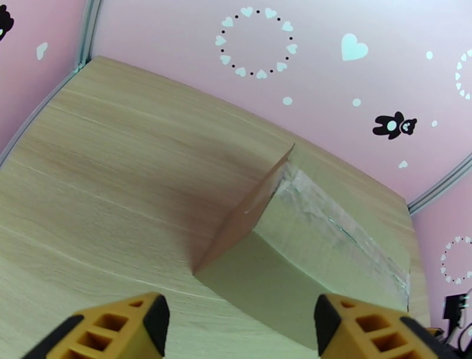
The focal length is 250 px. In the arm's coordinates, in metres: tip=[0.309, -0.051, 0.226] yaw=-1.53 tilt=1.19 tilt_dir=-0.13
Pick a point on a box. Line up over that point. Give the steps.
Box: at (289, 247)
Going straight down, the gripper lands at: (167, 330)
Offset right in the image ≈ 0.067 m
Offset up in the image ≈ 0.061 m
Image right, in the arm's axes = (cos(yaw), sin(yaw)) = (cos(-1.53), sin(-1.53)) = (0.041, -0.999)
Image up, in the arm's axes = (-sin(yaw), cos(yaw)) = (0.999, 0.041)
Move = offset right × image right + offset up × image up = 0.067 × (0.041, -0.999) + 0.061 × (0.999, 0.041) = (0.064, -0.064) m
New position = tip + move = (0.309, -0.051) + (0.064, -0.064) = (0.373, -0.115) m
Distance to move = √(0.064² + (-0.064)²) = 0.091 m
Already lined up (within 0.02 m)? 0.091 ≥ 0.02, so no
